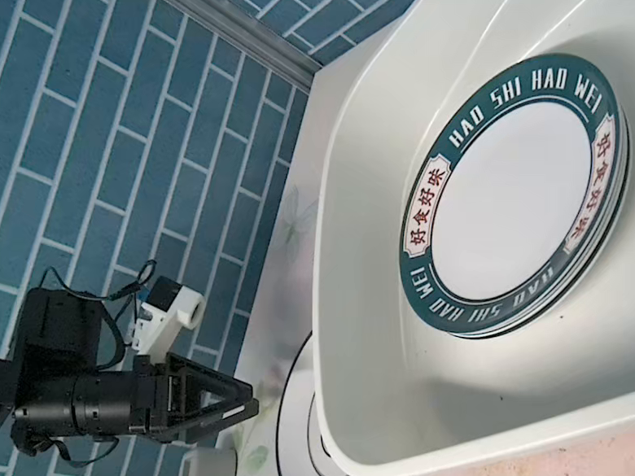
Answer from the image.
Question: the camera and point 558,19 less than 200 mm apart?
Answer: nope

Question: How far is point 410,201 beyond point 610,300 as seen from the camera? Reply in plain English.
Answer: By about 147 mm.

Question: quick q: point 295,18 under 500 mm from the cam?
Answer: nope

